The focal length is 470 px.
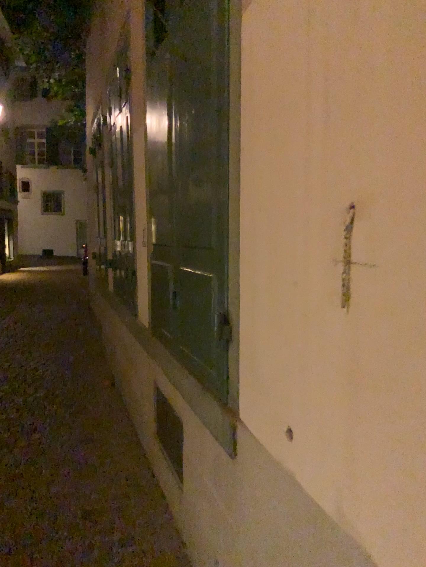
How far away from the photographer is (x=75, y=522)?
2.45 metres

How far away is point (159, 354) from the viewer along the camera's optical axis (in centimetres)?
275

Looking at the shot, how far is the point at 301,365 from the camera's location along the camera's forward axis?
3.77 ft

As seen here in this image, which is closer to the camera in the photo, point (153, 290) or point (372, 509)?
point (372, 509)

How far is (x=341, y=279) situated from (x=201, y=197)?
1063 millimetres

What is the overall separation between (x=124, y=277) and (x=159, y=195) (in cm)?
195

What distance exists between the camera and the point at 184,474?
2.30 m

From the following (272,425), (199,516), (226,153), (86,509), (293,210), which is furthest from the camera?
(86,509)

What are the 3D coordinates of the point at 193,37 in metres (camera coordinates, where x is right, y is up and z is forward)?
(-0.08, 1.01, 1.98)

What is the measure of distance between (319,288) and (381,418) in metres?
0.32

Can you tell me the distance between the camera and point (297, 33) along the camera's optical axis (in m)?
1.12

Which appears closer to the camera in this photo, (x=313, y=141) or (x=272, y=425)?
(x=313, y=141)

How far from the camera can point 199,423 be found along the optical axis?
6.59 ft

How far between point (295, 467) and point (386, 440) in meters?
0.42

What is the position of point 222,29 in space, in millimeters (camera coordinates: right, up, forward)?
(35, 887, 1682)

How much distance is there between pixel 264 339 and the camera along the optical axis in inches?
54.4

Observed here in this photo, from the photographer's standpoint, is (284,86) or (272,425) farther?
(272,425)

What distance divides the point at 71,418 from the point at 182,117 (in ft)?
8.81

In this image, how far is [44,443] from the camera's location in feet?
11.0

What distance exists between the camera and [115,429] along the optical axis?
3570 millimetres

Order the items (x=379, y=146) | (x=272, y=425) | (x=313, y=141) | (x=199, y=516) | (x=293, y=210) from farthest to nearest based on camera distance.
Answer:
(x=199, y=516) → (x=272, y=425) → (x=293, y=210) → (x=313, y=141) → (x=379, y=146)

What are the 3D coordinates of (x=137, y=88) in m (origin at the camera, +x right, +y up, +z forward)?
(-0.46, 1.17, 2.92)

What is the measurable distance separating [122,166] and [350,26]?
12.2ft
